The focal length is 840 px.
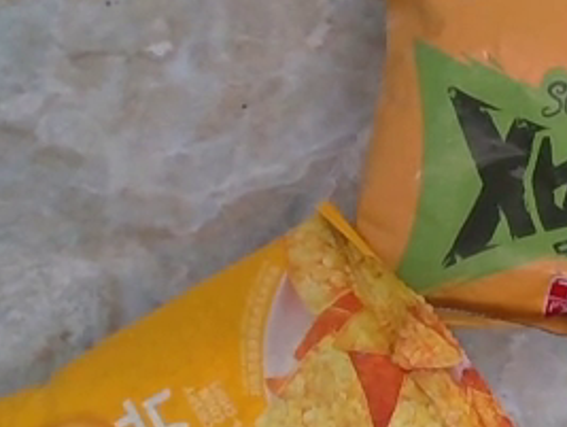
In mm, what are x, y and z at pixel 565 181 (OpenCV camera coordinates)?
(86, -10, 245)

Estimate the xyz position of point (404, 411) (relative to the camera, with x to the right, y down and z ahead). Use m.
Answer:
(0.033, 0.054, 0.223)

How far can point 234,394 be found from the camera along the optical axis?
0.232 meters

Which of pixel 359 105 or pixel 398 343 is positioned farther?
pixel 359 105

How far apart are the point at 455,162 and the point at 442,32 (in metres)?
0.038

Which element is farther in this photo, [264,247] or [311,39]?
[311,39]

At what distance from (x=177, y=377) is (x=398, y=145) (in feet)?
0.300

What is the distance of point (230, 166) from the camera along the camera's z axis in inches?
10.97

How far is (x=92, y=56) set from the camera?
0.294 metres

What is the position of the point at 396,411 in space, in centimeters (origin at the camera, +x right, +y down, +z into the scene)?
(3.1, 5.4, 22.3)

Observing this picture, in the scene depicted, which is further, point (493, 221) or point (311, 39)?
point (311, 39)

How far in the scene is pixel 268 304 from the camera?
23.7cm

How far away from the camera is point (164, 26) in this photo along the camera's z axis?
0.298 m

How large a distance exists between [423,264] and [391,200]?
0.069 feet

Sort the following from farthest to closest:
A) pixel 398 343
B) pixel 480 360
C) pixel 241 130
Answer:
pixel 241 130 > pixel 480 360 > pixel 398 343

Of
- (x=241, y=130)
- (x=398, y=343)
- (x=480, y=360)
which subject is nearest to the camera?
(x=398, y=343)

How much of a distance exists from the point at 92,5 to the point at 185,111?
0.052 m

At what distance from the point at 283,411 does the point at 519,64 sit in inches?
4.78

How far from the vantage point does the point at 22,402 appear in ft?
0.770

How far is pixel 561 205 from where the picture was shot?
0.244 metres

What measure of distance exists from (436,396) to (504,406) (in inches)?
1.39

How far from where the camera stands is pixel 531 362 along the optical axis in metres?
0.253

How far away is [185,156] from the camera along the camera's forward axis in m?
0.281
